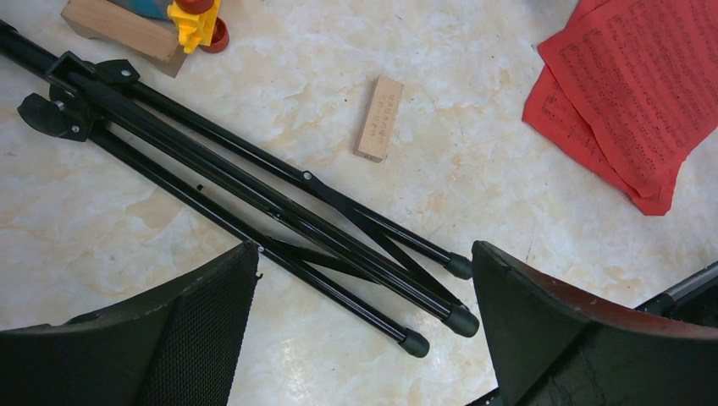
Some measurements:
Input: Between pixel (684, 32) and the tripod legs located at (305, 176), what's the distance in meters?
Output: 0.515 meters
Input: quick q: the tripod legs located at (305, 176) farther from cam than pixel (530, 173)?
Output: No
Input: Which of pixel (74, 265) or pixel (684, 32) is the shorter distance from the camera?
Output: Pixel (74, 265)
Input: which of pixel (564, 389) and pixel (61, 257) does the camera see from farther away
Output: Pixel (61, 257)
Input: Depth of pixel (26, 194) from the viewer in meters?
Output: 0.253 meters
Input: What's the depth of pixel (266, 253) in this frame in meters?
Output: 0.276 meters
